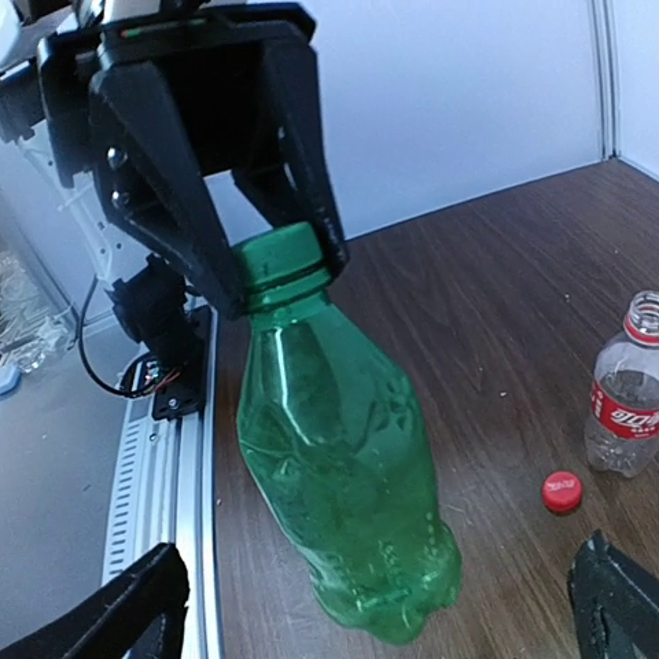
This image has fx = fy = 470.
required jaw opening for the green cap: 23 millimetres
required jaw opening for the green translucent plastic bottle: 55 millimetres
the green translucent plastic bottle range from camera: 127 millimetres
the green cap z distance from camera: 119 millimetres
